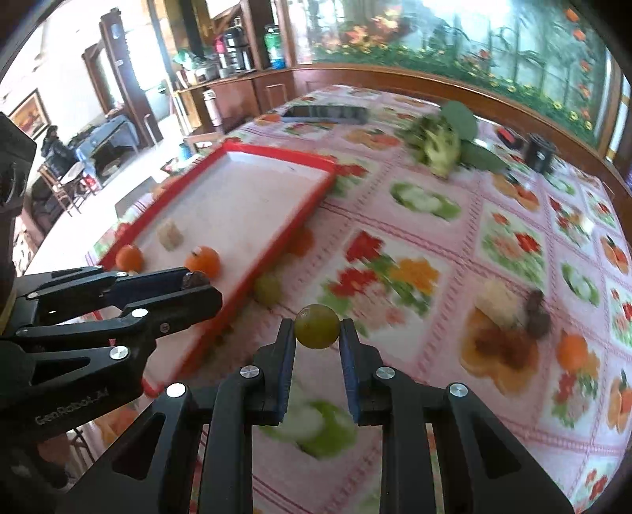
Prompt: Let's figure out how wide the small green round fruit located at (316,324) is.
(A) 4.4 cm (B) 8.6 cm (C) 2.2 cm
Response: (C) 2.2 cm

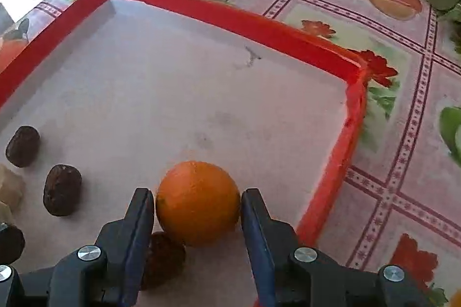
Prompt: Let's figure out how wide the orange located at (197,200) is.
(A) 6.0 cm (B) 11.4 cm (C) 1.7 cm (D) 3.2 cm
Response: (D) 3.2 cm

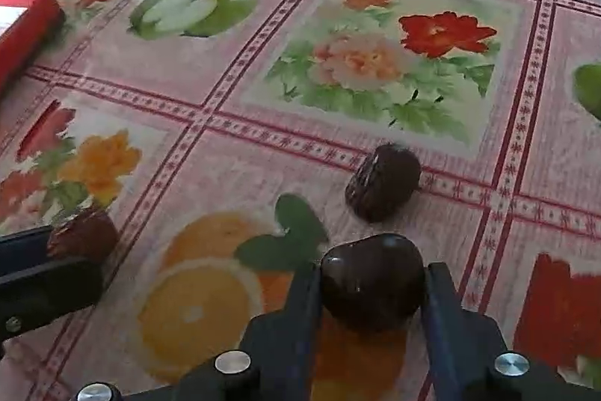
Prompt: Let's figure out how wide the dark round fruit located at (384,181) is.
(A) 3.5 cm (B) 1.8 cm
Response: (B) 1.8 cm

